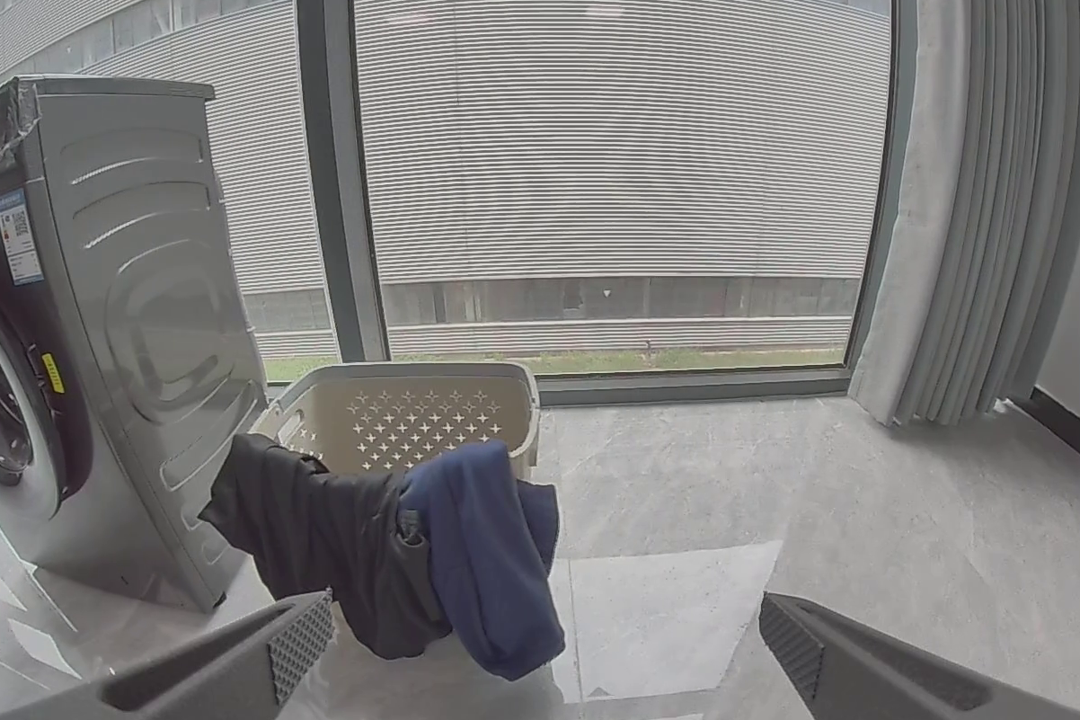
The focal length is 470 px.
**Toward which side of the image, left or right, must the black garment near (x=314, y=529) move to be horizontally centred?**
Right.

**The blue garment near (x=488, y=524): which way does the black garment near (x=314, y=529) have to move to get there, right or left?**
Right.

**So to get the basket near (x=362, y=419) to the black garment near (x=314, y=529), are we moving it closer to the camera or farther from the camera?**
Closer.

**Looking at this image, is the blue garment near (x=488, y=524) placed to the right or the left of the machine near (x=116, y=256)?**
Right.

**Moving the basket near (x=362, y=419) toward the machine near (x=116, y=256): is that a move to the left or to the right in this view?**
Left.

**Relative to the basket near (x=362, y=419), is the blue garment near (x=488, y=524) farther from or closer to the camera?**
Closer.

**The machine near (x=116, y=256) is staying where it is; to get the basket near (x=362, y=419) there, must it go farther from the camera or closer to it?**
Closer.

**With the gripper camera view in mind, would the blue garment near (x=488, y=524) be narrower than 270mm?**
Yes.

